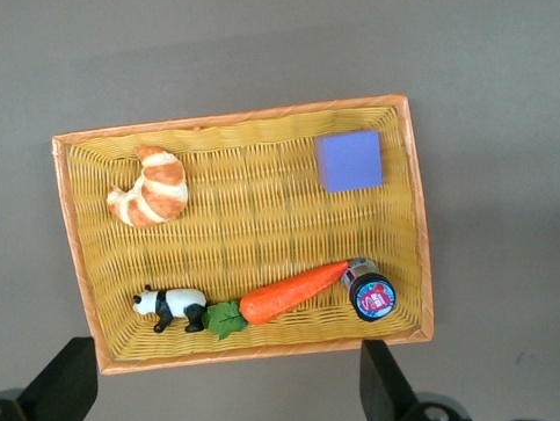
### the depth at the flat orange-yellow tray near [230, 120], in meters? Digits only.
0.485

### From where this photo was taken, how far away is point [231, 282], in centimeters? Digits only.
57.1

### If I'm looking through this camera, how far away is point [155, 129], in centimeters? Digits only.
48.4

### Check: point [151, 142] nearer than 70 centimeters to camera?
yes

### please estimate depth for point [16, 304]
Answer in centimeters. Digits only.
57.0

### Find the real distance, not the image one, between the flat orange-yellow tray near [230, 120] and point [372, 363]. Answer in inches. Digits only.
15.2

